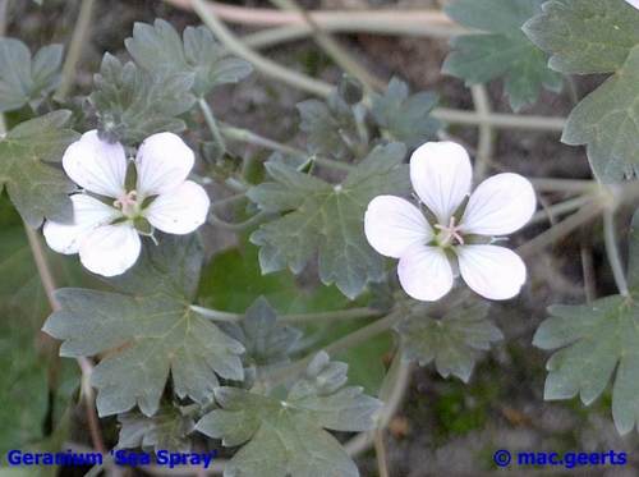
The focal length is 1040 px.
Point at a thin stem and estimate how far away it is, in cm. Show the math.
Position in the image: (614, 251)
Edges: (606, 207), (623, 296)
Size in pixels = sqrt((623 - 606)**2 + (296 - 207)**2) = 91 px
Actual size ~ 1.4 cm
Depth = focal length * actual size / size in pixels = 1040 * 1.4 / 91 = 16.0 cm
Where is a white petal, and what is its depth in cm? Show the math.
Position in the image: (441, 177)
Edges: (437, 142), (446, 224)
Size in pixels = sqrt((446 - 437)**2 + (224 - 142)**2) = 82 px
Actual size ~ 1.1 cm
Depth = focal length * actual size / size in pixels = 1040 * 1.1 / 82 = 14.0 cm
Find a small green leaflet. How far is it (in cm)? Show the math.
Position in the image: (148, 331)
Edges: (54, 313), (240, 349)
Size in pixels = sqrt((240 - 54)**2 + (349 - 313)**2) = 189 px
Actual size ~ 2.6 cm
Depth = focal length * actual size / size in pixels = 1040 * 2.6 / 189 = 14.3 cm
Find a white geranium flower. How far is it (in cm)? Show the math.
Position in the image: (453, 226)
Edges: (368, 206), (523, 262)
Size in pixels = sqrt((523 - 368)**2 + (262 - 206)**2) = 165 px
Actual size ~ 2.1 cm
Depth = focal length * actual size / size in pixels = 1040 * 2.1 / 165 = 13.2 cm
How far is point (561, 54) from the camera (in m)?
0.138
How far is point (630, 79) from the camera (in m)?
0.138
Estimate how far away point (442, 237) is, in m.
0.140
